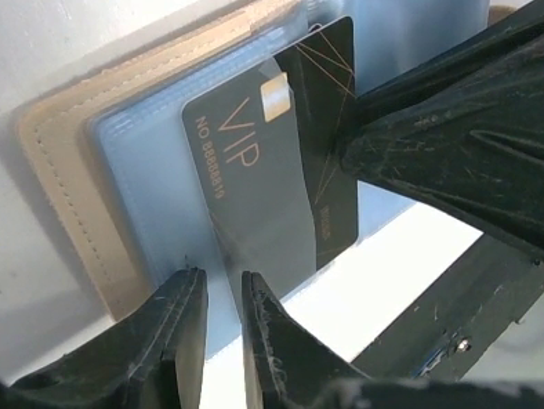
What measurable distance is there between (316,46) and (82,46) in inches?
2.32

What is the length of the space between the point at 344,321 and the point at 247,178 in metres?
0.11

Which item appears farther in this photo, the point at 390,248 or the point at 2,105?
the point at 390,248

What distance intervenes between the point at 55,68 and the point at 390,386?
100 mm

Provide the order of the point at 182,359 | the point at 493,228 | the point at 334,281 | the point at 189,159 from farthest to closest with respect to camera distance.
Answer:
the point at 334,281 → the point at 493,228 → the point at 189,159 → the point at 182,359

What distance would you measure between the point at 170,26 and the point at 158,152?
0.095ft

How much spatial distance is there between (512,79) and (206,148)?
0.08m

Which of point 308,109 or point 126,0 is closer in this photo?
point 126,0

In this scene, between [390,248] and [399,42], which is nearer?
[399,42]

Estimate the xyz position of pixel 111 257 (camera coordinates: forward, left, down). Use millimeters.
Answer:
(133, 41, 13)

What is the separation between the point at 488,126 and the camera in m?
0.14

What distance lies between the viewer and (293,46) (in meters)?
0.14

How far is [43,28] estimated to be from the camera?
0.343 ft

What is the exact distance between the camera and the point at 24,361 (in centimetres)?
13.2

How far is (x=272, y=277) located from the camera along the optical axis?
0.18 metres

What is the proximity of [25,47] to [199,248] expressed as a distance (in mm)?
68

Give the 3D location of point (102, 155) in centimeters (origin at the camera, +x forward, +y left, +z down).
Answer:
(11.7, 3.7, -1.1)

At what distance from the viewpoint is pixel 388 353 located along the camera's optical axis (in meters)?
0.28

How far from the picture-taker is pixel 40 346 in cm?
13.4

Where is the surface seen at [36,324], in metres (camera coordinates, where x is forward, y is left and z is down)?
(0.130, 0.059, 0.030)

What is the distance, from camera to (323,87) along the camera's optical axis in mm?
148

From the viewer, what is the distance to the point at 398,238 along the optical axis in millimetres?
239

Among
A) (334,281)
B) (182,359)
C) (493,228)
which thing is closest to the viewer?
(182,359)
